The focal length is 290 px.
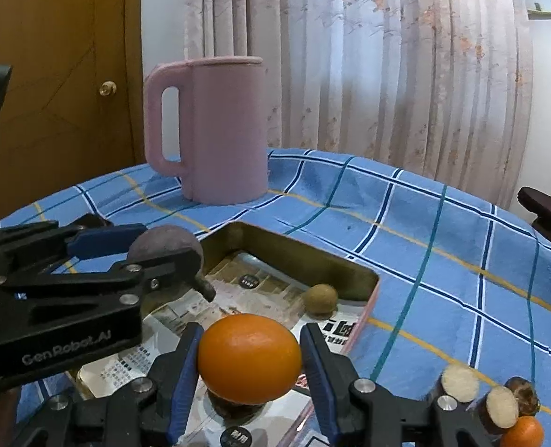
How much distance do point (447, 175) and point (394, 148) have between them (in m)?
0.46

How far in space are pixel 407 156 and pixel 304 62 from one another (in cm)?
67.4

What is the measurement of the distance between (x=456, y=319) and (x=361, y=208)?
0.677 feet

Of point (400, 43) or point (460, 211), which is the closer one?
point (460, 211)

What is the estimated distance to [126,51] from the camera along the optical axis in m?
0.79

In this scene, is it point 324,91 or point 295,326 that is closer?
point 295,326

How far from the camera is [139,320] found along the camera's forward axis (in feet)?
0.28

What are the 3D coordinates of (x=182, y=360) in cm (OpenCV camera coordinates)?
(-3.0, 4.5, 8.3)

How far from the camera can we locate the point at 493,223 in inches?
11.71

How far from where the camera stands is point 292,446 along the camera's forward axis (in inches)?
5.04

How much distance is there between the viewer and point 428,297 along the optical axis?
0.25 metres

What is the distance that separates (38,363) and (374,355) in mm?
208

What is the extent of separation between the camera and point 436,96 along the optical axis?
1172mm

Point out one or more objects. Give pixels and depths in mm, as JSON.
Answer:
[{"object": "tray", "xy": [359, 280], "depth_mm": 219}, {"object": "small brown fruit", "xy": [320, 300], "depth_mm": 216}]

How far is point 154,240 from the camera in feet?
0.50

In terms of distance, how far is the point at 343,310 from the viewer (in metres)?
0.23

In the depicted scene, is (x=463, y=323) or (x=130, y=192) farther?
(x=130, y=192)

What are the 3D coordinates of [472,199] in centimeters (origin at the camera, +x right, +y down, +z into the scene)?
(27.9, -4.2, 33.4)
